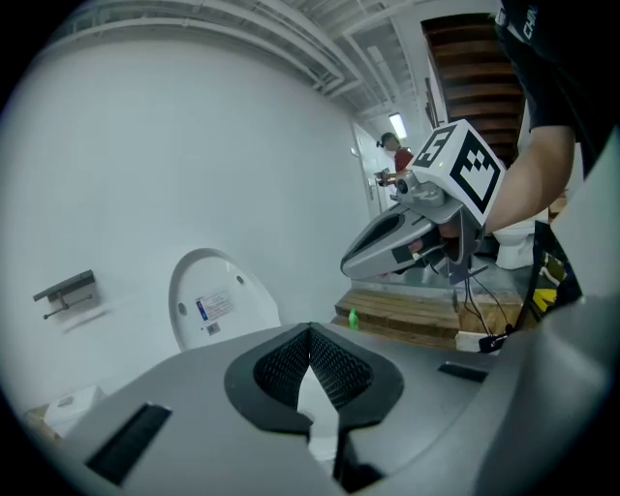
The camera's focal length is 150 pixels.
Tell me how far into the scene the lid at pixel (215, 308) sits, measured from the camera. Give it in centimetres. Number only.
51.7

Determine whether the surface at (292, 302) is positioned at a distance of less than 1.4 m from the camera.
yes

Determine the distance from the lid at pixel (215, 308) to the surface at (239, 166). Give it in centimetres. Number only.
73.0

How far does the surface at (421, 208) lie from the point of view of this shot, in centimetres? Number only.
12.5

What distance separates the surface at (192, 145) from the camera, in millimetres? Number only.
507

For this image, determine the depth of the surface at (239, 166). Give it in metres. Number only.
0.703

